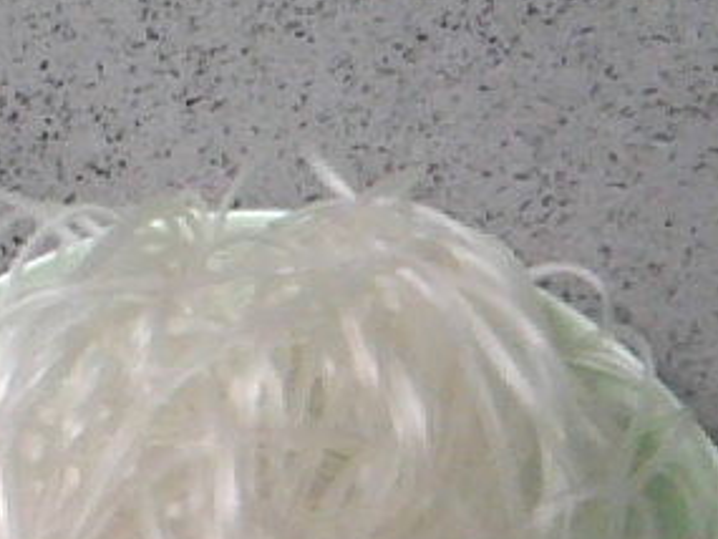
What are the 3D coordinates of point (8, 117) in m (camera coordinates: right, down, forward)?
(-0.078, -0.034, 0.272)

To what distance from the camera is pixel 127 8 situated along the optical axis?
28.3 cm

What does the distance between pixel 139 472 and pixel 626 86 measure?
132 millimetres

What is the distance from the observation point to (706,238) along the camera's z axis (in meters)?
0.25

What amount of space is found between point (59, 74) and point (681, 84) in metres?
0.13

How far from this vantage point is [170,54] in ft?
0.91

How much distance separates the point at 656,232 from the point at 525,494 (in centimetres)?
6.8

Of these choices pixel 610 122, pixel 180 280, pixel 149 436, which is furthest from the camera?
pixel 610 122

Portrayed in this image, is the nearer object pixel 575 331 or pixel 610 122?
pixel 575 331

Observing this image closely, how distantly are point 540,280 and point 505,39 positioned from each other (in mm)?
58

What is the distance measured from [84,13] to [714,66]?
0.14 meters

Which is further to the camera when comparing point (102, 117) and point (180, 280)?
point (102, 117)

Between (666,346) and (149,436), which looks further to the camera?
(666,346)

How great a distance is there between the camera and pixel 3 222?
258mm

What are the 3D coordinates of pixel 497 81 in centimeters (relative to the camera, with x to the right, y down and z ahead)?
(2.9, -3.9, 27.0)

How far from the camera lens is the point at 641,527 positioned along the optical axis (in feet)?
0.69

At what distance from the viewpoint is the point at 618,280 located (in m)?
0.25

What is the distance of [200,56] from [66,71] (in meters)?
0.03

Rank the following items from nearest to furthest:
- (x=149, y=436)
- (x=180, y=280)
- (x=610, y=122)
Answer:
(x=149, y=436) → (x=180, y=280) → (x=610, y=122)

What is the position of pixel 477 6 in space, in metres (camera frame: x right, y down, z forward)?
(0.025, -0.057, 0.278)

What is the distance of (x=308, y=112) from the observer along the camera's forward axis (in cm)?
26.9

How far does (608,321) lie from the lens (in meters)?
0.24

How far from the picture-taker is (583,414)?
21.5cm
